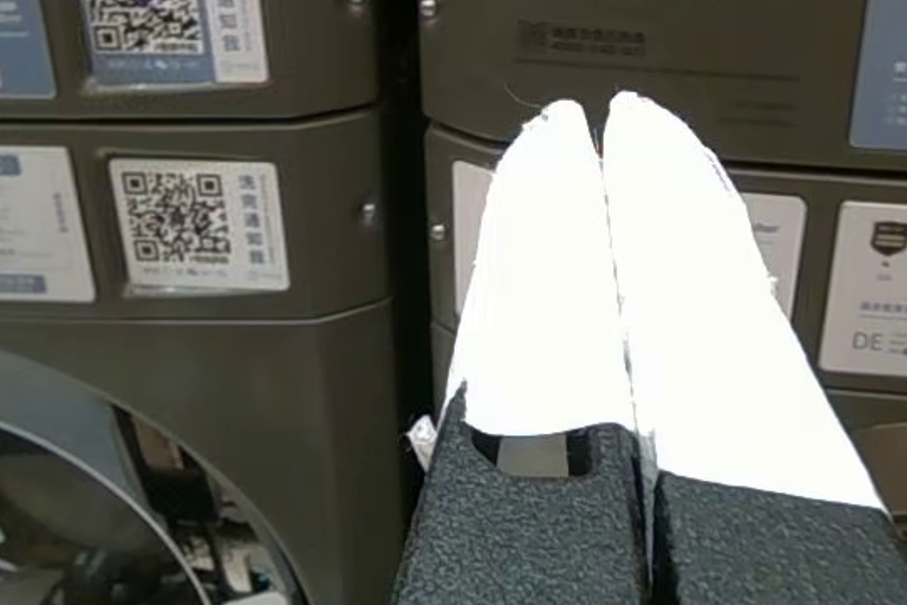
(1) Is the 5 in finger gap wide enough to fit the QR-code sticker? Answer in JSON.
Solution: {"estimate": true}
(2) To be horizontally centred in the wrist-camera photo, does the QR-code sticker need to move right or left? Answer in JSON.
Solution: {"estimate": "right"}
